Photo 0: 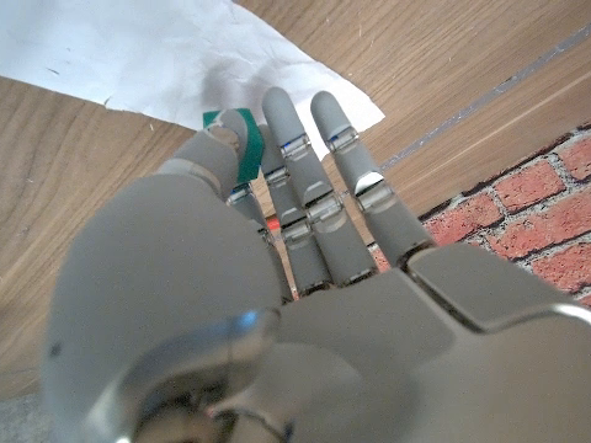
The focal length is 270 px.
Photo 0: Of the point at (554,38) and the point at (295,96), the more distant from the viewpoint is the point at (554,38).
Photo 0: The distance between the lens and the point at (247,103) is 201 mm.
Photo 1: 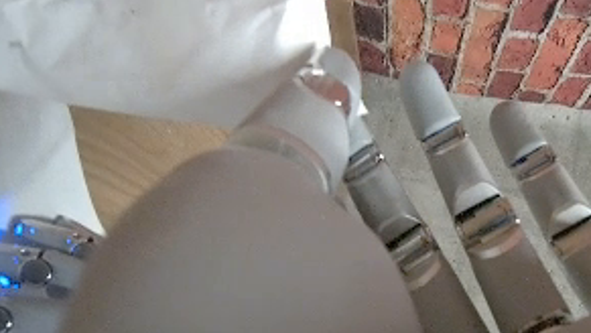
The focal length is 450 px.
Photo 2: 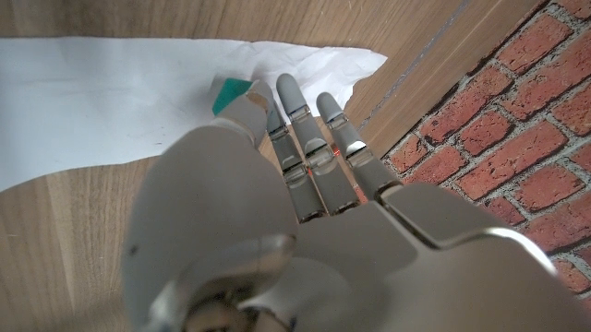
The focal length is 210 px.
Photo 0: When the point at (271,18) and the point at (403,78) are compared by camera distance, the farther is the point at (403,78).
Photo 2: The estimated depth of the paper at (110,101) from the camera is 123 mm.
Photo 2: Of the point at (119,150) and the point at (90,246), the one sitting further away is the point at (90,246).
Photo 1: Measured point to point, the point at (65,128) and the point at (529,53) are 783 mm apart.
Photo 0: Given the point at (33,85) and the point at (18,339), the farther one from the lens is the point at (18,339).
